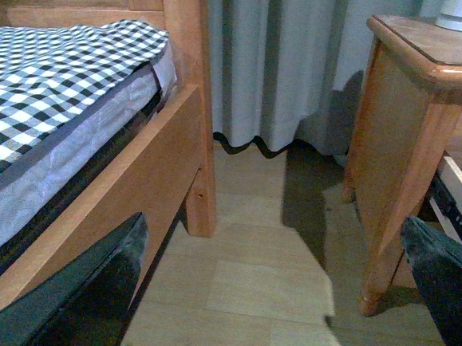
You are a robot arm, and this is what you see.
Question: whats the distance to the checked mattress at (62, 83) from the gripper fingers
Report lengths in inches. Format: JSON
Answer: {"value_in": 11.1}

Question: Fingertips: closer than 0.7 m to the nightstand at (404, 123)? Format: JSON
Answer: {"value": true}

